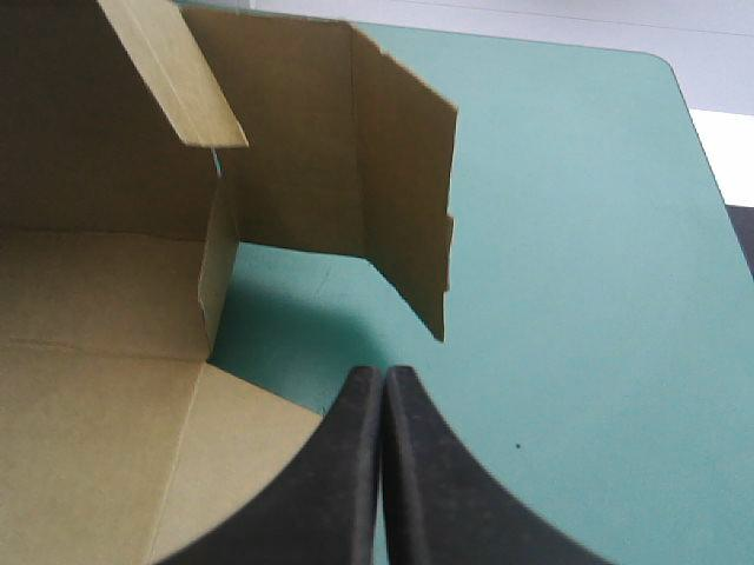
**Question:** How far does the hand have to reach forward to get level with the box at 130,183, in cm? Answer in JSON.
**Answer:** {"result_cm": 29.2}

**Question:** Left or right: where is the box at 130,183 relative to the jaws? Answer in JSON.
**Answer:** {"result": "left"}

